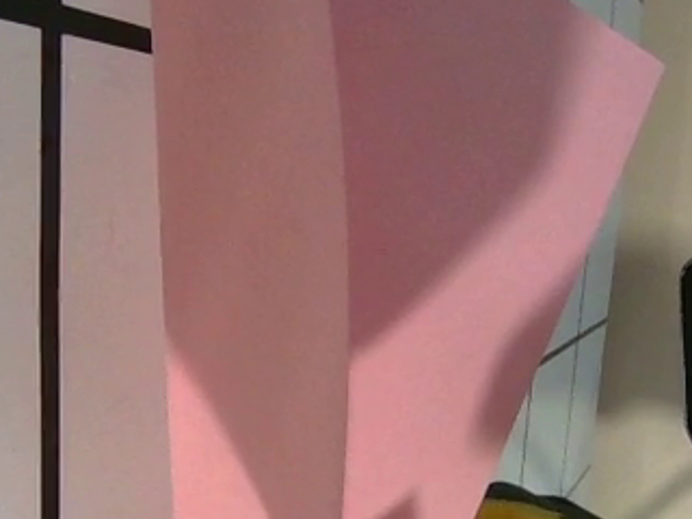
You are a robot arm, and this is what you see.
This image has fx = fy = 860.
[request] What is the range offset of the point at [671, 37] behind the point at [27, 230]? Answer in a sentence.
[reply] From the viewpoint, the point at [671, 37] is farther than the point at [27, 230] by approximately 0.488 m.
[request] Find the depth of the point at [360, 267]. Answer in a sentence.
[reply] The point at [360, 267] is at a depth of 0.111 m.
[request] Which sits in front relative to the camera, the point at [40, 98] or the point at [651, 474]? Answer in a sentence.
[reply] Looking at the point at [40, 98] and the point at [651, 474], what sits nearer the lens is the point at [40, 98].
